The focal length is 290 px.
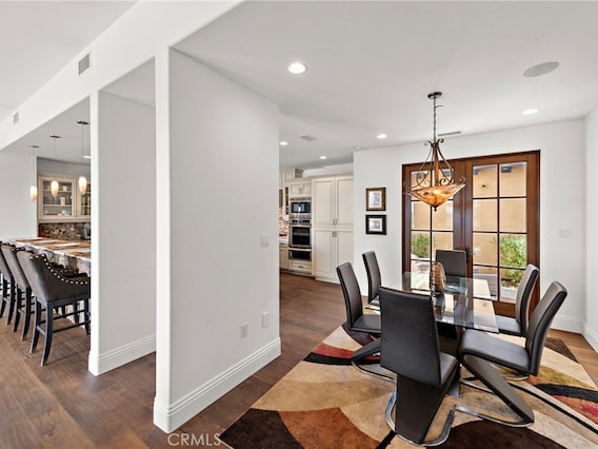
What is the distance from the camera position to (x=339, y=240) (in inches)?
240

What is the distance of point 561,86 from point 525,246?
2.10m

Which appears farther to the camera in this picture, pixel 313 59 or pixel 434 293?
pixel 434 293

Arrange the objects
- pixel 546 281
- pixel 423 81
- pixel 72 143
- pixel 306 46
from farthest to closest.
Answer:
pixel 72 143
pixel 546 281
pixel 423 81
pixel 306 46

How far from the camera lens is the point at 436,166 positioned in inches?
105

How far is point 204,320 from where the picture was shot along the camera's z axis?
215cm

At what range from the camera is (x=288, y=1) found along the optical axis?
5.00 ft

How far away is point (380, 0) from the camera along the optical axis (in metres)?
1.54

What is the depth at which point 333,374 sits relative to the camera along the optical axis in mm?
2569

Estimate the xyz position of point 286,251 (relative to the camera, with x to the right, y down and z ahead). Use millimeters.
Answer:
(-307, 667, 7101)

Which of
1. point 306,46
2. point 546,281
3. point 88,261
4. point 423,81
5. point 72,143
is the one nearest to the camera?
point 306,46

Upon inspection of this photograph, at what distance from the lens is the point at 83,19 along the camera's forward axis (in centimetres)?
222

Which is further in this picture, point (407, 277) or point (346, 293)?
point (407, 277)

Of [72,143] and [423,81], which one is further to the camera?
[72,143]

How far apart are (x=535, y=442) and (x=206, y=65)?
3.36 m

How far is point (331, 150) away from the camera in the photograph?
16.8 ft

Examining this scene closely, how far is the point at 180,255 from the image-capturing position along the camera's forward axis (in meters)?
1.97

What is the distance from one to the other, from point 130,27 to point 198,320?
2.27 m

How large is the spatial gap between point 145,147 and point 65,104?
1000 millimetres

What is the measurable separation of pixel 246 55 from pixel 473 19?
142 cm

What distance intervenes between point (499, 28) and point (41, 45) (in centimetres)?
368

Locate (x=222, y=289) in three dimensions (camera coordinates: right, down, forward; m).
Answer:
(-0.62, 0.53, 2.31)

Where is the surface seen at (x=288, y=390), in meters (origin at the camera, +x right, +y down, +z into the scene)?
(-0.08, 1.35, 2.32)
